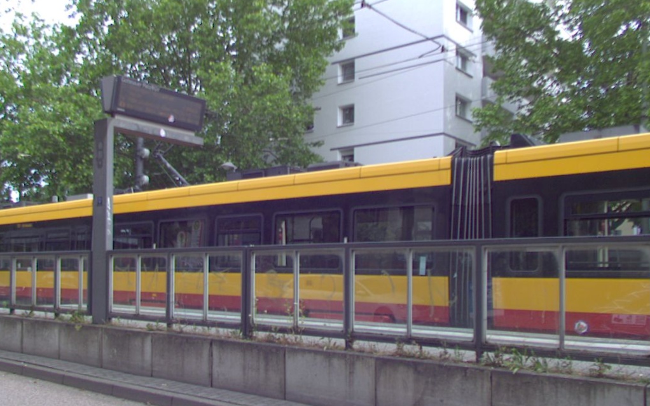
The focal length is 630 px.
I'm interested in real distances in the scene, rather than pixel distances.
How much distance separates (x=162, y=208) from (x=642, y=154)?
10.8 metres

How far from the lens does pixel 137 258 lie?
747 centimetres

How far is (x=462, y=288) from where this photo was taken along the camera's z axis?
37.1ft

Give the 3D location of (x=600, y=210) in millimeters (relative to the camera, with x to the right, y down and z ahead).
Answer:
(5001, 157, 12239)

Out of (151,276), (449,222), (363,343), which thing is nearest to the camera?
(363,343)

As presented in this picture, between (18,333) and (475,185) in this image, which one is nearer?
(18,333)

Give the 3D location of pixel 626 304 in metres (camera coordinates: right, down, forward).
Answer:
(4.40, 1.47, 9.72)

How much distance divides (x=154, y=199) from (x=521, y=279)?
9.62 metres

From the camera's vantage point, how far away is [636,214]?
31.6ft

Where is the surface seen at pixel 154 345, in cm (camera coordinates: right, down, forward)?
(-193, 156, 696)

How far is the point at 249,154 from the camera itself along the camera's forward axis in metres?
34.6

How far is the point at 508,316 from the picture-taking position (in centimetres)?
1069

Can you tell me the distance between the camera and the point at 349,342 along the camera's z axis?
597 cm

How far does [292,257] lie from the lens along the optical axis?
6.08 metres

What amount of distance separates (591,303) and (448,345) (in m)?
5.81

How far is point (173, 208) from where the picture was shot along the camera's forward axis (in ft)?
51.9

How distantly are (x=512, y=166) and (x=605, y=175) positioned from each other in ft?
4.62

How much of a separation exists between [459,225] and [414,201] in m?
0.91

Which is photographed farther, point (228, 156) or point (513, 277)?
point (228, 156)

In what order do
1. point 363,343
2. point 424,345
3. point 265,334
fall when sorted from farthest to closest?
point 265,334, point 363,343, point 424,345

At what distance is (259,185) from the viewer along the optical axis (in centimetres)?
1418

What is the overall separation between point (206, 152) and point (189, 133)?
25.3m

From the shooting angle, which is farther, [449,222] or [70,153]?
[70,153]
